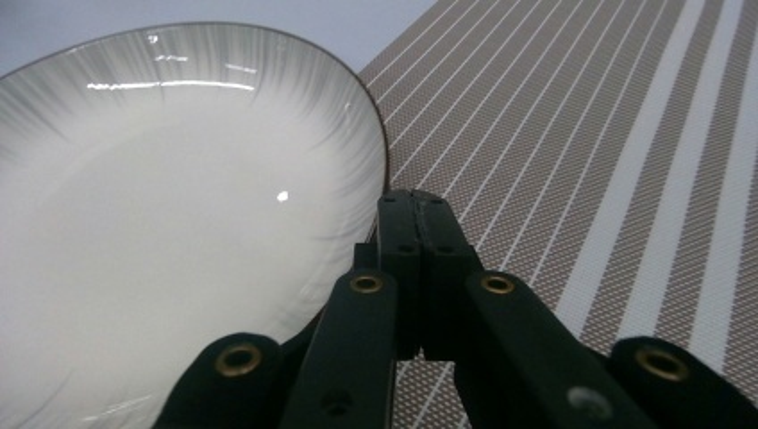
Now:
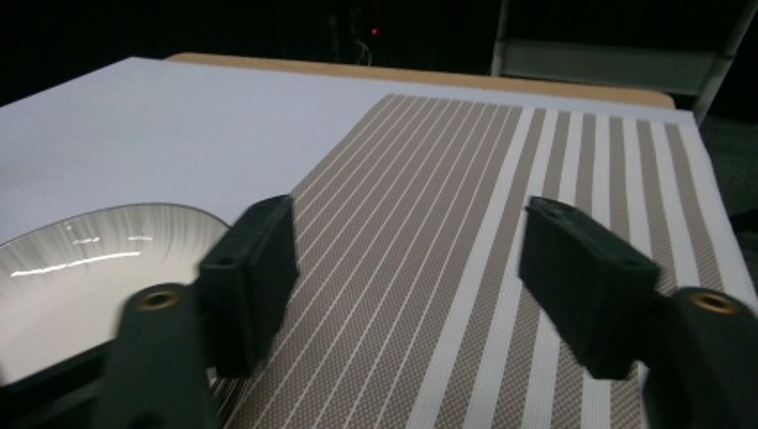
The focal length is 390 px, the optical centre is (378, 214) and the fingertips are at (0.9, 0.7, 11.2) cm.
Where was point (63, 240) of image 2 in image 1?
[133, 54]
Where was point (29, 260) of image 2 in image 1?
[95, 71]
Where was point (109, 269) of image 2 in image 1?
[190, 100]
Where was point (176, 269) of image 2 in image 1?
[267, 110]
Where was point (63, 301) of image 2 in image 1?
[136, 127]
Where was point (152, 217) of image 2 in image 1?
[241, 41]
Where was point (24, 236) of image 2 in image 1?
[90, 43]
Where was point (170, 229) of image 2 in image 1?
[263, 60]
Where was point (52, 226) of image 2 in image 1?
[121, 34]
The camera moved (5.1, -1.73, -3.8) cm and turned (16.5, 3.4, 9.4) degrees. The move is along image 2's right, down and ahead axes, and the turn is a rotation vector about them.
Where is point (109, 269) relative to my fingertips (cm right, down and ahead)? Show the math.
Same point in image 1: (190, 100)
Lens distortion: small
Without the rotation = (190, 100) rotated by (-16.5, -3.4, -9.4) degrees = (160, 247)
Disparity in x = 160 − 109 = 51 px
Pixels from centre = 160 − 378 = -218 px
Depth = (focal length × move right − pixels from centre × move ahead) / disparity = (390 × 5.1 − (-218) × (-3.8)) / 51 = (1989 − 828.4) / 51 = 1160.6 / 51 = 22.8 cm
Right of the camera = (x − centre x) × depth / focal length = (109 − 378) × 22.8 / 390 = -15.7 cm
Down from the camera = (y − centre y) × depth / focal length = (269 − 214) × 22.8 / 390 = 3.2 cm
From the fingertips = (right, down, depth) − fingertips = (-15.7, 3.2, 22.8) − (0.9, 0.7, 11.2) = (-16.6, 2.5, 11.6) cm
Between the fingers? no
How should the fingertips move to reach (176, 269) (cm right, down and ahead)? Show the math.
Same point in image 1: (267, 110)
Lens distortion: small
Without the rotation = (267, 110) rotated by (-16.5, -3.4, -9.4) degrees = (239, 244)
Disparity in x = 239 − 176 = 63 px
Pixels from centre = 239 − 378 = -139 px
Depth = (focal length × move right − pixels from centre × move ahead) / disparity = (390 × 5.1 − (-139) × (-3.8)) / 63 = (1989 − 528.2) / 63 = 1460.8 / 63 = 23.2 cm
Right of the camera = (x − centre x) × depth / focal length = (176 − 378) × 23.2 / 390 = -12.0 cm
Down from the camera = (y − centre y) × depth / focal length = (269 − 214) × 23.2 / 390 = 3.3 cm
From the fingertips = (right, down, depth) − fingertips = (-12.0, 3.3, 23.2) − (0.9, 0.7, 11.2) = (-12.9, 2.6, 12.0) cm
Between the fingers? no
